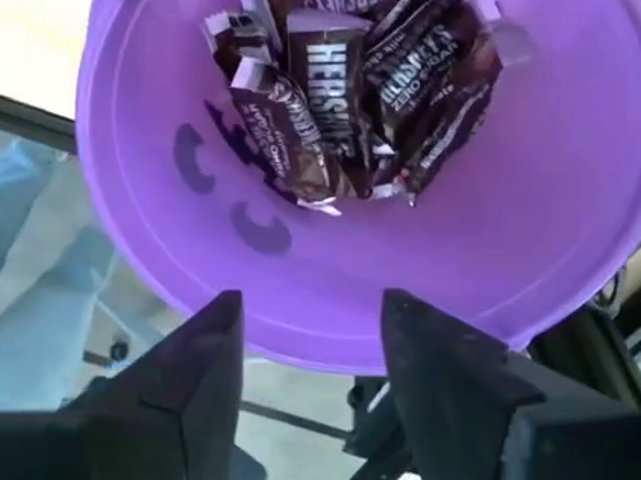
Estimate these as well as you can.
Does the purple basket near <567, 212> appear on the left or right relative to the tool tip? -> Right.
How far forward is the purple basket near <567, 212>, measured from the fingertips along where the gripper points? No need to be exact. -> Approx. 4 centimeters.
To point my fingers straight at the purple basket near <567, 212>, up or down in my image? -> Up.
